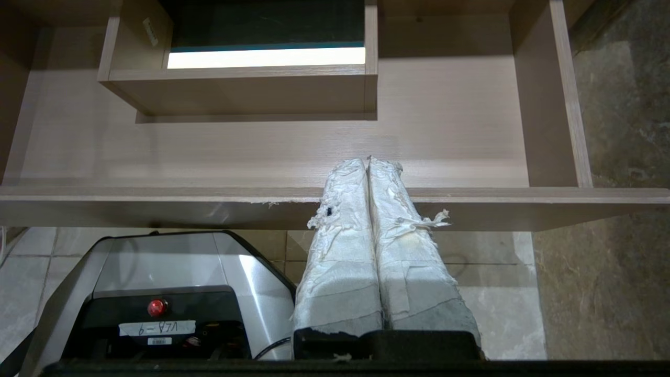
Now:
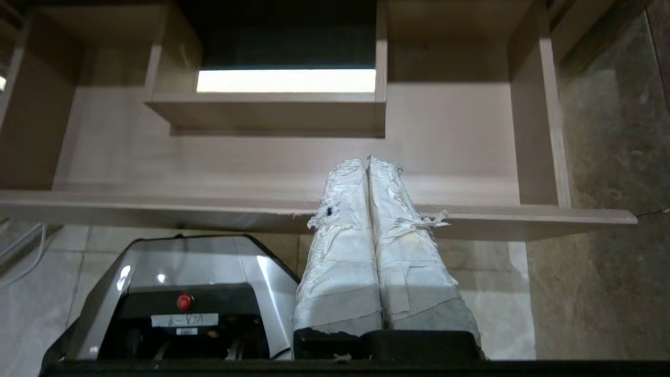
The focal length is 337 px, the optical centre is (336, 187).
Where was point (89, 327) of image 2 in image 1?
[48, 337]
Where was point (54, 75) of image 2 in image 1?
[1, 55]
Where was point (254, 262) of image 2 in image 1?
[235, 261]
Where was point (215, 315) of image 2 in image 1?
[192, 322]
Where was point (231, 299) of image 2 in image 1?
[210, 304]
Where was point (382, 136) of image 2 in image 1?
[374, 117]
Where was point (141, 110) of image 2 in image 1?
[105, 95]
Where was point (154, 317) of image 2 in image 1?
[122, 325]
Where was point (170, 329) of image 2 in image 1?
[141, 339]
